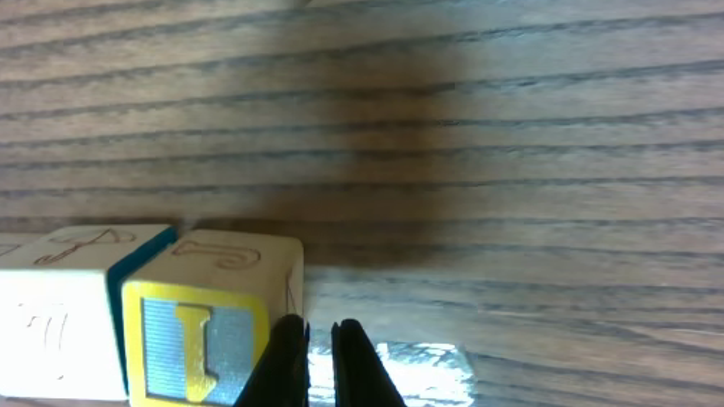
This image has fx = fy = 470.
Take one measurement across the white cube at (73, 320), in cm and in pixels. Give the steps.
Physical size ≈ 3.9 cm
Edges: (73, 227), (73, 397)
Size in the image = 397 - 227 = 170 px
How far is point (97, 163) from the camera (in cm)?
11.8
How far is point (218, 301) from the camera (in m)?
0.087
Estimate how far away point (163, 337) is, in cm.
9.0
